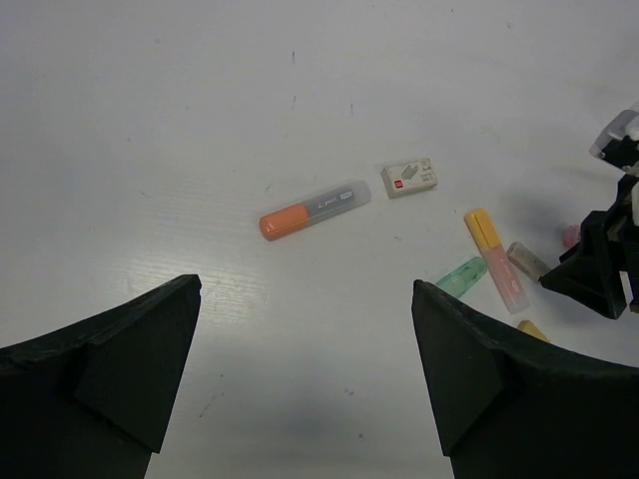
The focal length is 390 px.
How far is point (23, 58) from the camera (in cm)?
37.2
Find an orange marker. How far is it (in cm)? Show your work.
Pixel: (335, 202)
Opposite edges: (261, 231), (369, 188)
Apparent size = √((369 − 261)² + (231 − 188)²) = 116 px
True size ≈ 12.0 cm
Distance from the camera = focal length × true size ÷ apparent size = 390 × 12.0 ÷ 116 = 40.3 cm
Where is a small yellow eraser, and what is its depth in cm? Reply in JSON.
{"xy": [526, 323], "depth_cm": 41.0}
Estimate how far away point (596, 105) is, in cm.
51.1
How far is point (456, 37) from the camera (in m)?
0.487
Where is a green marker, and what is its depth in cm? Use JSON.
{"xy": [457, 281], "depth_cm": 40.1}
